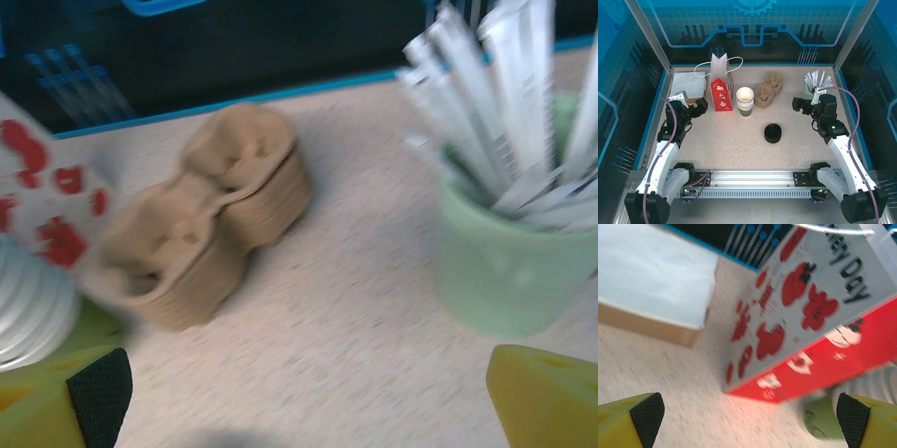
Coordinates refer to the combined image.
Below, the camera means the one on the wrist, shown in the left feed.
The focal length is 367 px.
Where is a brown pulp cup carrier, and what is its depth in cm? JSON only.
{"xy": [209, 208], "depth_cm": 31.2}
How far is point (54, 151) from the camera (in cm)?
43.6
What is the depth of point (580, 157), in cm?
20.1
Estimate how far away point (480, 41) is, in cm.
48.9
